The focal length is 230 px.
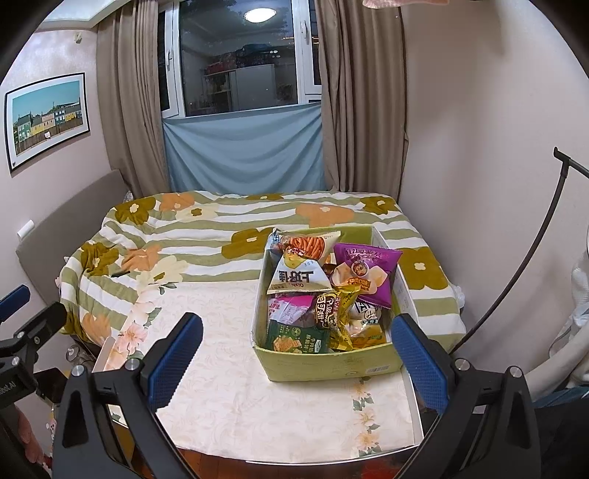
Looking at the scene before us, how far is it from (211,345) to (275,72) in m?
1.676

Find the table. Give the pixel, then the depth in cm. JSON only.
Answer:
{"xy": [228, 369], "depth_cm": 38.3}

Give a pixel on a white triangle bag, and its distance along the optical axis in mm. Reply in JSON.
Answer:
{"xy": [300, 278], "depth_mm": 363}

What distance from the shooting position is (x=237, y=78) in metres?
1.245

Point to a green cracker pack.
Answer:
(296,339)

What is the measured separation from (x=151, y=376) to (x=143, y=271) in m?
1.105

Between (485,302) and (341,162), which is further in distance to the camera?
(341,162)

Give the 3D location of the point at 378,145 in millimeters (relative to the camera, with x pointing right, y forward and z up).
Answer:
(572, 1369, 737)

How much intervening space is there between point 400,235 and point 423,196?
40.3cm

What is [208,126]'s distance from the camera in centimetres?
140.1

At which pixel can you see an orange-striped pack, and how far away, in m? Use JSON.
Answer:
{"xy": [309, 245], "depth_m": 0.380}

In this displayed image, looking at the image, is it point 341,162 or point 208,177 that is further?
point 208,177

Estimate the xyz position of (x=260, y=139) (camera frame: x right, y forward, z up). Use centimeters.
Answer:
(-26.1, 148.9, 82.0)

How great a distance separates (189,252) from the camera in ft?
3.285

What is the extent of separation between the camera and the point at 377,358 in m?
0.295

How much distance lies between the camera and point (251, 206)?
1277 mm

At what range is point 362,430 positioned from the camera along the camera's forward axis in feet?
0.879

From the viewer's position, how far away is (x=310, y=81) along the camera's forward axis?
1236 mm

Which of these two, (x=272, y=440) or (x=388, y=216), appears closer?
(x=272, y=440)

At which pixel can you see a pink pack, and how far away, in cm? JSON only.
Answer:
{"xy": [289, 310], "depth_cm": 35.3}

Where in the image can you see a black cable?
(528, 257)

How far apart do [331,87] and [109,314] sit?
1.660m

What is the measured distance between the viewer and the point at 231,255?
0.961 m
